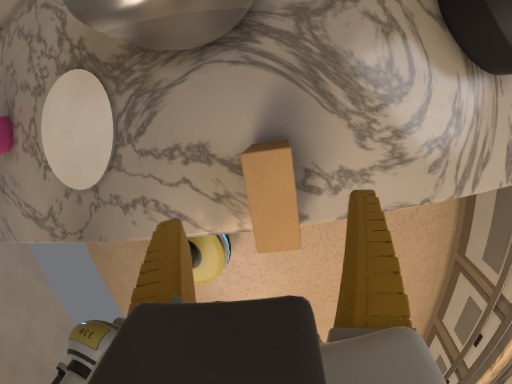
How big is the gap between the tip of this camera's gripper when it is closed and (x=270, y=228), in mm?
117

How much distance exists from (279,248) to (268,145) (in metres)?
0.13

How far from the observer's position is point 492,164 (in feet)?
0.98

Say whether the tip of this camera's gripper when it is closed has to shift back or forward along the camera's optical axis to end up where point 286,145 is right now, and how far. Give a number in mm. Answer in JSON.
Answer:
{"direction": "forward", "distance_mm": 100}

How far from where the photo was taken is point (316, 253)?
141.0 cm

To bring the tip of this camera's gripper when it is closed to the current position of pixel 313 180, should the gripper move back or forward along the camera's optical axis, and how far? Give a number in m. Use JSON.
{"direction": "forward", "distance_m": 0.191}

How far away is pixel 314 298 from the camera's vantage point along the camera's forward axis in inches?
60.18

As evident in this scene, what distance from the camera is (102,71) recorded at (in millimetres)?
336

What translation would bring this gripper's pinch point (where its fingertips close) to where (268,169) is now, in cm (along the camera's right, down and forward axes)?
(0.7, -4.7, 9.2)

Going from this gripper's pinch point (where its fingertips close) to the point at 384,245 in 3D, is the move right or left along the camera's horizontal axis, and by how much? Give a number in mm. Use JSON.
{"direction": "right", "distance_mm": 46}

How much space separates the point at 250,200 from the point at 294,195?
0.169ft

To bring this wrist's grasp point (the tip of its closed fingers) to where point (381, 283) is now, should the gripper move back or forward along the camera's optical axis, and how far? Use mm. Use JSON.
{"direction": "back", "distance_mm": 101}

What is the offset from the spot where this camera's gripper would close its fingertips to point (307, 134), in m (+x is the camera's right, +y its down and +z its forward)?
(0.070, -0.108, 0.170)

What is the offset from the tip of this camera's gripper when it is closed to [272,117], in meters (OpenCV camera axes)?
(0.017, -0.133, 0.168)

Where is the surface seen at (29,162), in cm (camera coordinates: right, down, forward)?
(-62.0, -8.1, 42.4)

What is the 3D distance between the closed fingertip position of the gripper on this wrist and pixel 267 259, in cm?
136.0

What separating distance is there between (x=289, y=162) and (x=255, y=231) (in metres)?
0.10

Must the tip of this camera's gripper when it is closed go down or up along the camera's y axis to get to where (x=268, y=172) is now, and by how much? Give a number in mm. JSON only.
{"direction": "up", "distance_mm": 44}

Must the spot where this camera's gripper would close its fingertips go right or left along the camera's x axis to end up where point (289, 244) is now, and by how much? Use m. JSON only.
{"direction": "right", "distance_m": 0.035}

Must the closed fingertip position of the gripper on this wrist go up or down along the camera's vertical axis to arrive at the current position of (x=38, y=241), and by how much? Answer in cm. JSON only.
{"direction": "down", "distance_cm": 13.8}
